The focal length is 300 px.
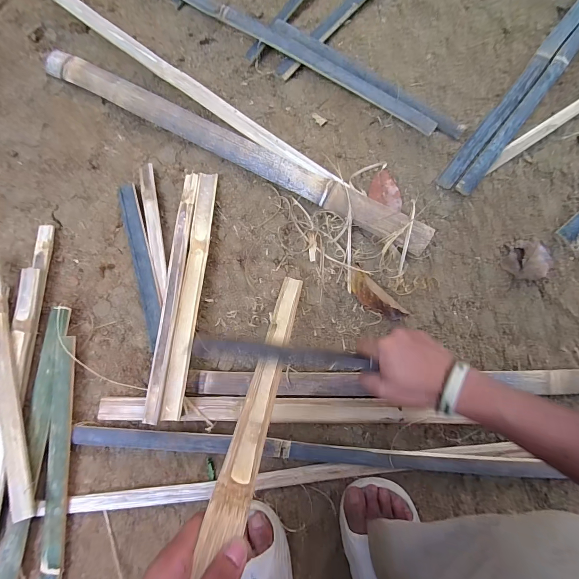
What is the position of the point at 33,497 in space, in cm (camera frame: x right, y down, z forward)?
(-37.6, 30.5, 43.5)

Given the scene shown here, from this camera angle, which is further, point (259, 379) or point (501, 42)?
point (501, 42)

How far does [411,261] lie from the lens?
49.5 centimetres

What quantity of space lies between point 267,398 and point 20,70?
0.768 metres

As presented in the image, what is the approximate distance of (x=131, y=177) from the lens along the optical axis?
1.735 feet

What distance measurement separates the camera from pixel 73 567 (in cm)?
44.4

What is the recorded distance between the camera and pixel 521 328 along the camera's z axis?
470mm

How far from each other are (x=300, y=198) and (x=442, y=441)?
0.449 m

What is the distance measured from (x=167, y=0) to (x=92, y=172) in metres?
0.391

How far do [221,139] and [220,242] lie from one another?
0.178 meters

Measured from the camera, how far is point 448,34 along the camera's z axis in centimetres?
57.4

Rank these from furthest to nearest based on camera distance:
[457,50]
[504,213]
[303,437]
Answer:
[457,50]
[504,213]
[303,437]

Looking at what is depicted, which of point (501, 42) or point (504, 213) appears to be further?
point (501, 42)

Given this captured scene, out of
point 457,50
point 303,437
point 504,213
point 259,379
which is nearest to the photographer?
point 259,379

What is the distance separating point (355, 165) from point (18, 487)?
0.723 meters

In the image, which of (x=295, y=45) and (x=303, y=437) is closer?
(x=303, y=437)

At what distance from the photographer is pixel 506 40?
22.42 inches

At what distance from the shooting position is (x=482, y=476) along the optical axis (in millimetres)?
442

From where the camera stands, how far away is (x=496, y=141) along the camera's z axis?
0.510 meters

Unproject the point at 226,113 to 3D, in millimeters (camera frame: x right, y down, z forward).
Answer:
(-112, -314, 530)

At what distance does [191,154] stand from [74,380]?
42.7 centimetres

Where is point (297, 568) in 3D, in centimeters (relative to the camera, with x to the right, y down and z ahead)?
(1.1, 41.2, 43.8)

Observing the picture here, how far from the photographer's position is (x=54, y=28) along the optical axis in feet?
1.901
